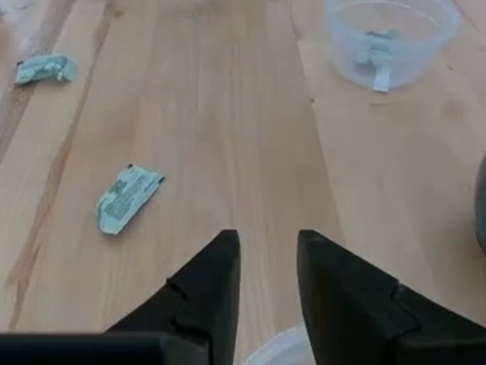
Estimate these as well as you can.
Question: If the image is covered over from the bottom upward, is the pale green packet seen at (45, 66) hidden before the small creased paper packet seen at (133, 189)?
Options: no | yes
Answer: no

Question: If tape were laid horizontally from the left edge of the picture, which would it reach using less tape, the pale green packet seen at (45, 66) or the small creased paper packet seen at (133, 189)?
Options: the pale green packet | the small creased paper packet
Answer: the pale green packet

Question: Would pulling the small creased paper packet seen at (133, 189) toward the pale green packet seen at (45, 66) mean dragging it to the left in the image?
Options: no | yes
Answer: yes

